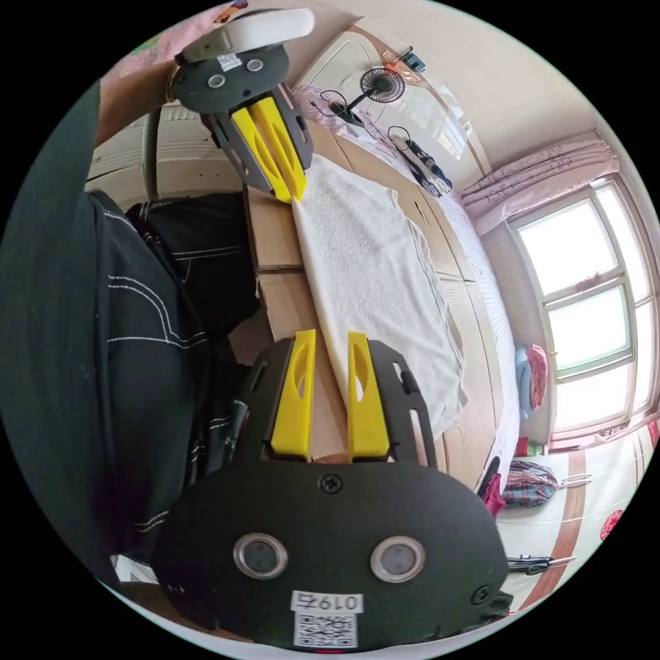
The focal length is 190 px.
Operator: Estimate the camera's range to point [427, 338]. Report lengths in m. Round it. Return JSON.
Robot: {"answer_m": 0.45}
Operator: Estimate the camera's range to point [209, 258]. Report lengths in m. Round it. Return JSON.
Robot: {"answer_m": 0.27}
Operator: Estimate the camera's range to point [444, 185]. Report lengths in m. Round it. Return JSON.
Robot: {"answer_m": 1.08}
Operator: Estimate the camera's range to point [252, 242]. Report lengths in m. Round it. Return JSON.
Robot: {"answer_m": 0.28}
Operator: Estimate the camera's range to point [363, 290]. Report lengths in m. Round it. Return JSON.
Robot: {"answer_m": 0.36}
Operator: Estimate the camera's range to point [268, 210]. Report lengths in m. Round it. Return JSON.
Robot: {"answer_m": 0.29}
